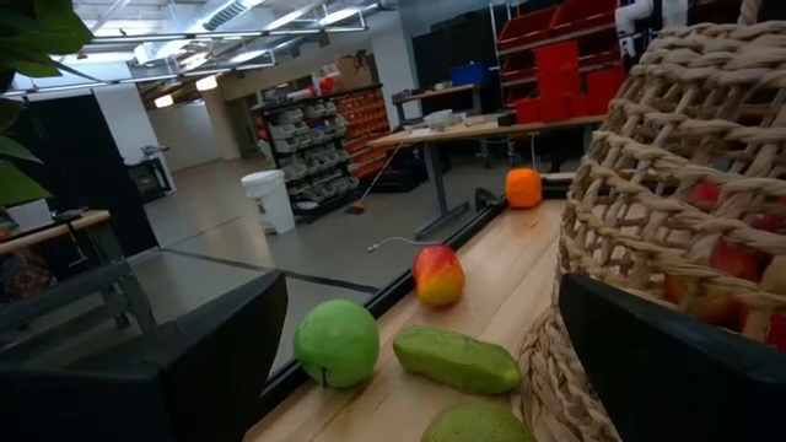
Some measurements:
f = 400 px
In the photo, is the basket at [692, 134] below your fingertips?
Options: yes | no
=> no
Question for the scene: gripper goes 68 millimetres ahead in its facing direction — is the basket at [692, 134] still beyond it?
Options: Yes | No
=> Yes
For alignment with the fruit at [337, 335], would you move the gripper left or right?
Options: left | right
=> left
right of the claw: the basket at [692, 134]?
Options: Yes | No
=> Yes
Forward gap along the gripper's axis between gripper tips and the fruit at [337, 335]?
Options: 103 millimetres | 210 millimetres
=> 210 millimetres
